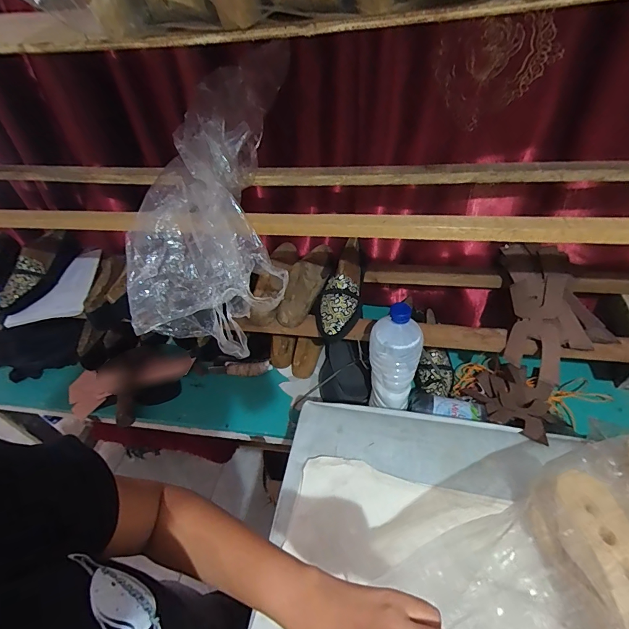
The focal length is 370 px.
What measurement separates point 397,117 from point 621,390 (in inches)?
28.80

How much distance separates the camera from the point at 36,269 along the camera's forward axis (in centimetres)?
77.0

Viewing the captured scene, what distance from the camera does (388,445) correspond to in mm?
588

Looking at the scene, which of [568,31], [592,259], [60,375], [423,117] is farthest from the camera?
[60,375]

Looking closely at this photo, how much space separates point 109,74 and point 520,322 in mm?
889

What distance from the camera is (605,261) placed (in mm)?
749

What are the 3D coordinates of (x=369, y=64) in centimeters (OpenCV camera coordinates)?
(9.4, -42.9, 63.0)

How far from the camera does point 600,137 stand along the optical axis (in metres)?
0.595

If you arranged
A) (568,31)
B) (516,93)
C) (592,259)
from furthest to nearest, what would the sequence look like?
(592,259)
(516,93)
(568,31)

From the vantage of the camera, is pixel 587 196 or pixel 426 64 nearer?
pixel 426 64

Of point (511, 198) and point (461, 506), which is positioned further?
point (511, 198)

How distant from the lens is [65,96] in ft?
2.744

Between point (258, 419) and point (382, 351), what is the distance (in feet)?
1.146

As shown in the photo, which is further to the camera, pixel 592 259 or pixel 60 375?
pixel 60 375

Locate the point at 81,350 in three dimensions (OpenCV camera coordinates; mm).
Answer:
(-557, 85, 876)

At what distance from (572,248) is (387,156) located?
1.438ft

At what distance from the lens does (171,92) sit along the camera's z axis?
2.514 feet

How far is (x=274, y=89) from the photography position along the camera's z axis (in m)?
0.596

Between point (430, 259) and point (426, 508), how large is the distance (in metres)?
0.496

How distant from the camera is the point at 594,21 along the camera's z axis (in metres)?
0.487

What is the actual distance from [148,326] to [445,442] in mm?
478

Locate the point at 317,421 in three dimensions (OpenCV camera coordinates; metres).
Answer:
(0.005, 0.183, 0.630)

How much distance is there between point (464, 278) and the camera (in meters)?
0.779
